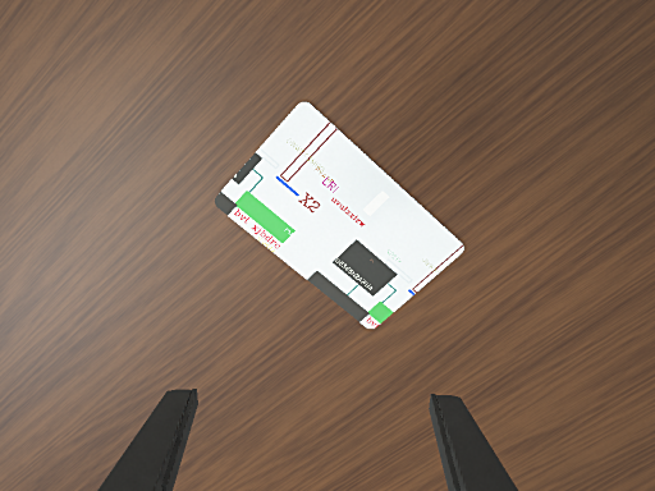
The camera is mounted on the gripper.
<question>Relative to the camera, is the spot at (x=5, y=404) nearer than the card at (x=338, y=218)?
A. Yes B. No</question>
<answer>B.</answer>
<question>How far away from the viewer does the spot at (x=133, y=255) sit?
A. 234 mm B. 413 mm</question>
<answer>A.</answer>
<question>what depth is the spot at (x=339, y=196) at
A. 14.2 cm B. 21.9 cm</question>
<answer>B.</answer>
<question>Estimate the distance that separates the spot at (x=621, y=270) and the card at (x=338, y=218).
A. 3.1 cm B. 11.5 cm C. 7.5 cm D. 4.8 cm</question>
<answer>B.</answer>
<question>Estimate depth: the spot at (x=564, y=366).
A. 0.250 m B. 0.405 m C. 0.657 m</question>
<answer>A.</answer>
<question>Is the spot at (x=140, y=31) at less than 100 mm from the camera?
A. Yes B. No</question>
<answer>B.</answer>
